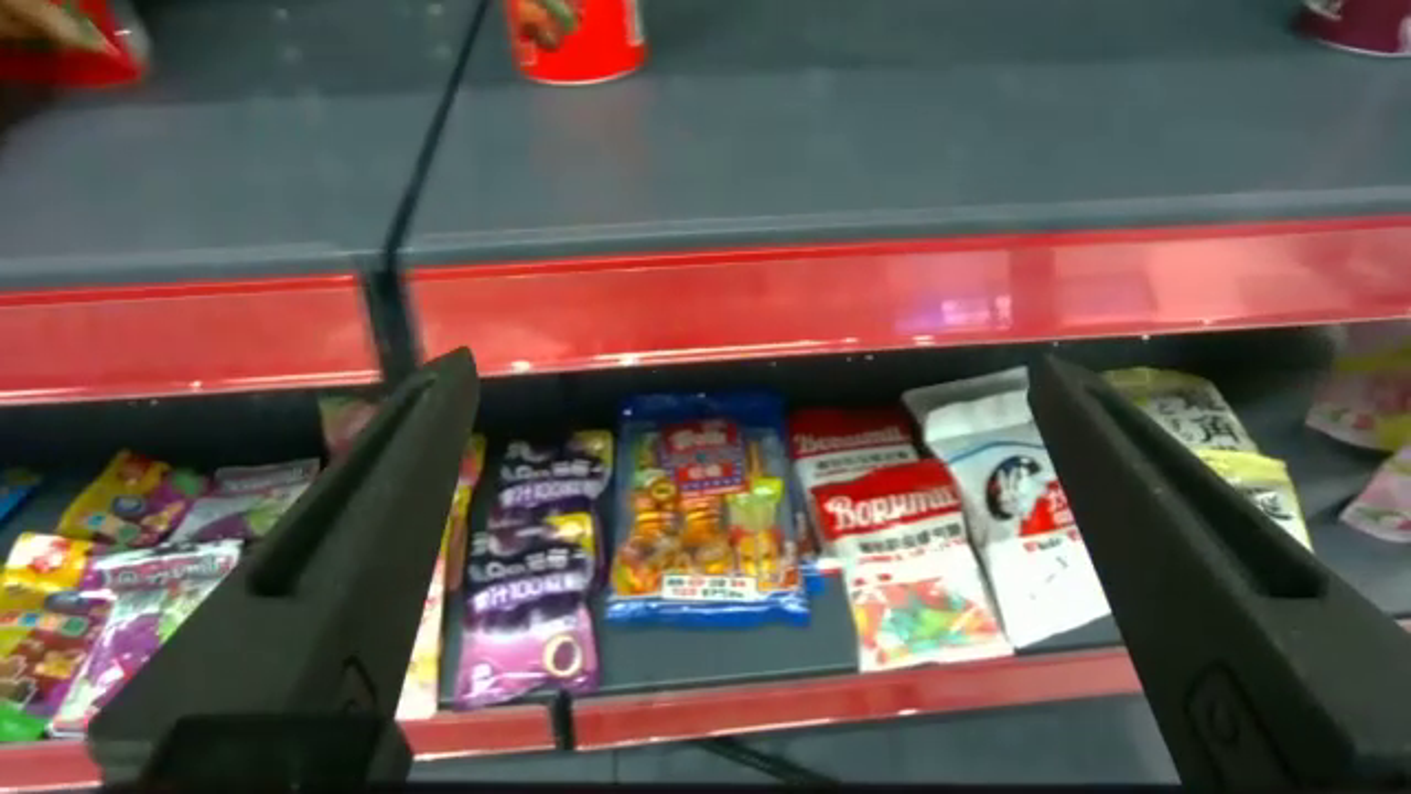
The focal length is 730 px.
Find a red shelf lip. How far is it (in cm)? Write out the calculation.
Pixel: (585, 312)
Edges: (909, 241), (916, 344)
Size in pixels = √((916 − 909)² + (344 − 241)²) = 103 px
True size ≈ 3.9 cm
Depth = focal length × true size / size in pixels = 730 × 3.9 / 103 = 27.6 cm
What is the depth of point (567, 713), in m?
0.561
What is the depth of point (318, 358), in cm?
26.7
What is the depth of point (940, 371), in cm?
75.0
